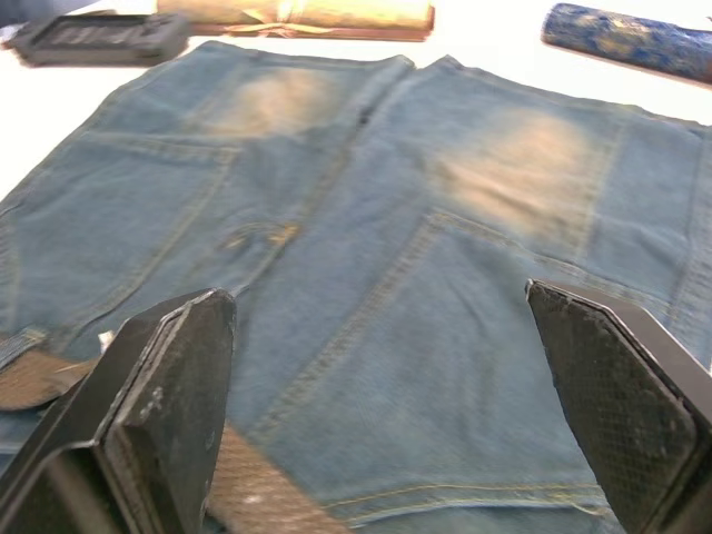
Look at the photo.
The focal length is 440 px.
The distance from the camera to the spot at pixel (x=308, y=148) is 0.352 meters.
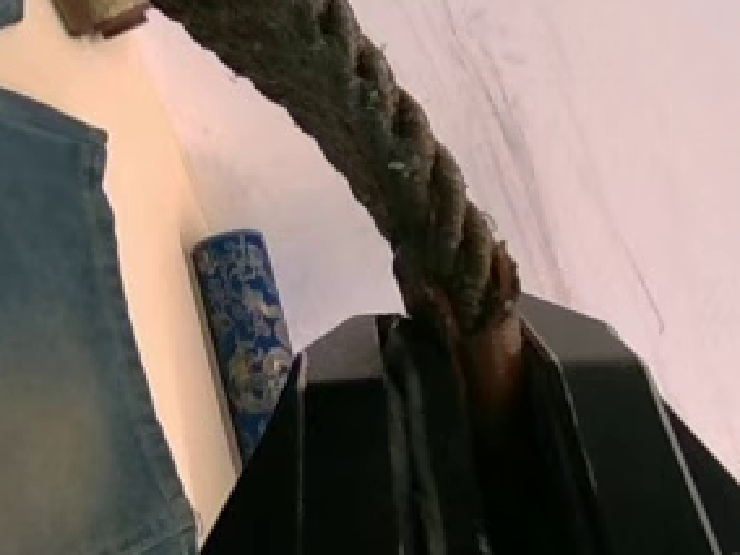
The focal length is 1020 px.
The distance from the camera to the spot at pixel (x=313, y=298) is 0.661 meters.
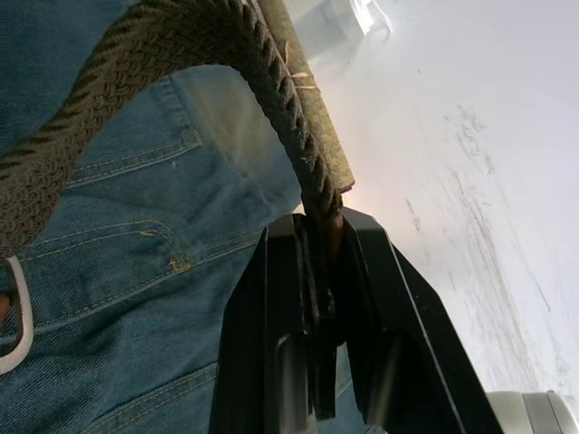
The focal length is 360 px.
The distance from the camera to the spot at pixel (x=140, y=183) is 0.246 meters.
